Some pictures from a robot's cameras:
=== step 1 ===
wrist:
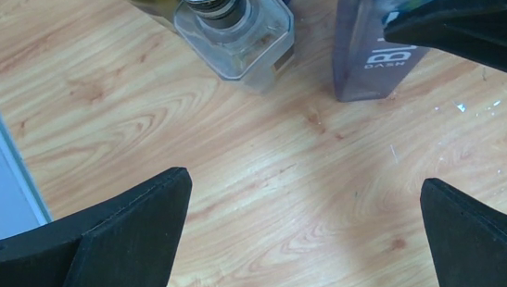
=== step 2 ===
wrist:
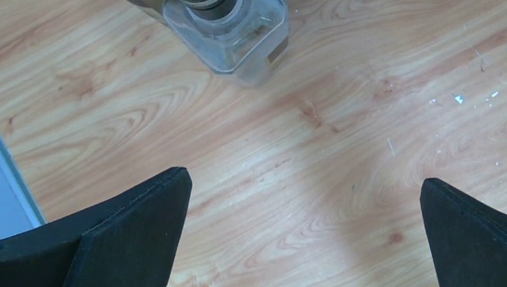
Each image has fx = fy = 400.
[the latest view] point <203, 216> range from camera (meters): 0.47
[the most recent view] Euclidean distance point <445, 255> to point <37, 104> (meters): 0.48
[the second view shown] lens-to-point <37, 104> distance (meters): 0.48
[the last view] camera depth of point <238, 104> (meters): 0.45
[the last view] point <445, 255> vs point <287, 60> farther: point <287, 60>
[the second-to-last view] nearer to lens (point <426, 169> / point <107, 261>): point <107, 261>
